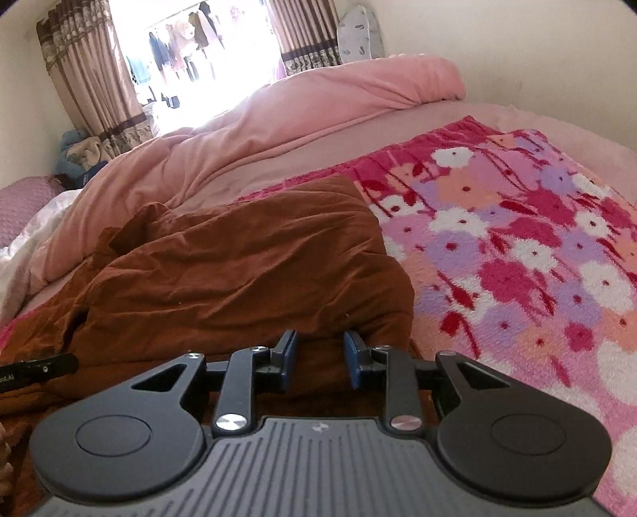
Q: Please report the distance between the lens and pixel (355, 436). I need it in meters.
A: 0.052
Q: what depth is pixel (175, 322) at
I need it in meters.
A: 0.177
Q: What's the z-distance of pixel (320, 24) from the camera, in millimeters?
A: 1778
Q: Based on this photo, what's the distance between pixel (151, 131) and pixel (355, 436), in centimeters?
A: 254.4
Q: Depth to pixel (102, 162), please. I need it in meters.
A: 1.795
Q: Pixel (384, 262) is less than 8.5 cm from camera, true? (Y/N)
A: N
